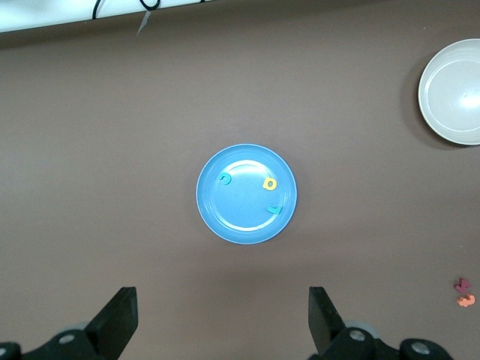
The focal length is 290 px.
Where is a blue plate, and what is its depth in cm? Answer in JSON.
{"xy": [245, 185], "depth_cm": 59.1}
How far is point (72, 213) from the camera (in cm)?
61.8
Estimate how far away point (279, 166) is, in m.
0.57
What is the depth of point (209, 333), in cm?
60.6
